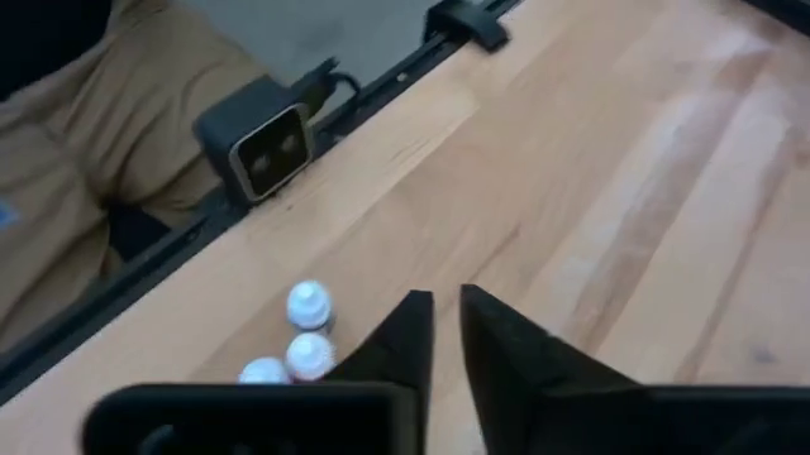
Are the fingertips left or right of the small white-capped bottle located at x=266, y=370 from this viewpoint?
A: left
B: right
B

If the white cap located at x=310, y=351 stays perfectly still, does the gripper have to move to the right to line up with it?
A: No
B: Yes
A

